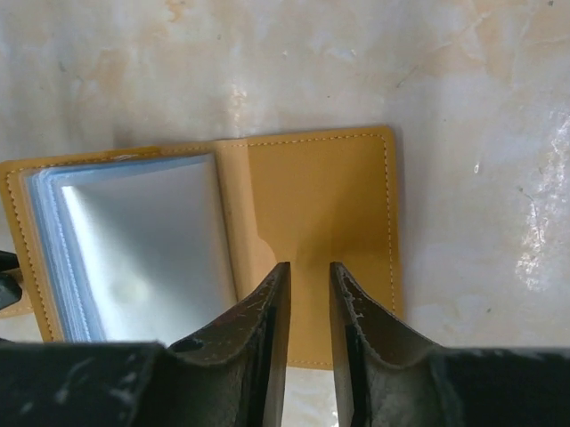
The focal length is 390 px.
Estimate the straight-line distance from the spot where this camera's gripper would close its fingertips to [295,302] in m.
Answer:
0.03

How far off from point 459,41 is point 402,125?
33 millimetres

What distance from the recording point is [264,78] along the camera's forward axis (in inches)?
6.09

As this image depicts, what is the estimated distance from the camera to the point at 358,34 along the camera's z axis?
136 mm

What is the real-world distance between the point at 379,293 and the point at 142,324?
0.10m

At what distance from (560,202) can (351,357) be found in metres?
0.10

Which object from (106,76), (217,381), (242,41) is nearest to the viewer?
(217,381)

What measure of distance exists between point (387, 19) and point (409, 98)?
0.03 metres

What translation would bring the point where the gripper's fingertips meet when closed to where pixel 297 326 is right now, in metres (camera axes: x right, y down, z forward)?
(-0.004, 0.029, 0.026)

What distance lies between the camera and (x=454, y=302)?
5.76 inches

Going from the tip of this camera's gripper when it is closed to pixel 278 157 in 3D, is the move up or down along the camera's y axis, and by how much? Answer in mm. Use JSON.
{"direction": "up", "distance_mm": 44}

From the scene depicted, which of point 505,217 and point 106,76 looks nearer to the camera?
point 505,217

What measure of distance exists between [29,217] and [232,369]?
0.12 m

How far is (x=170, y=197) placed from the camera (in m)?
0.15

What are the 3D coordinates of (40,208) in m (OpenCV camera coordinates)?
(-0.086, -0.002, 0.143)

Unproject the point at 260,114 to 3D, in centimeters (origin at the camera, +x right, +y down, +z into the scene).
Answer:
(-1.0, -4.0, 15.9)

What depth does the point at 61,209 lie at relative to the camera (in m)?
0.14

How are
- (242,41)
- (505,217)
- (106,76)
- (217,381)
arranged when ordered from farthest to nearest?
(106,76) > (242,41) > (505,217) > (217,381)

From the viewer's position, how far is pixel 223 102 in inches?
6.47

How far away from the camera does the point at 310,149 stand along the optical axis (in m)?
0.15

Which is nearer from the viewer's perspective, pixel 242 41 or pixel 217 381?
pixel 217 381

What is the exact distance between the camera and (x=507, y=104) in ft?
0.40

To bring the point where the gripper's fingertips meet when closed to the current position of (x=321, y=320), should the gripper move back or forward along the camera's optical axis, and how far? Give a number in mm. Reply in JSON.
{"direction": "forward", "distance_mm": 20}

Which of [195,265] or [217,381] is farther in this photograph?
[195,265]

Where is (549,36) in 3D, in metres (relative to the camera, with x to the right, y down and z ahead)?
(0.083, -0.056, 0.114)

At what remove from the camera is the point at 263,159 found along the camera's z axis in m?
0.16

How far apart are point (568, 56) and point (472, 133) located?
1.42 inches
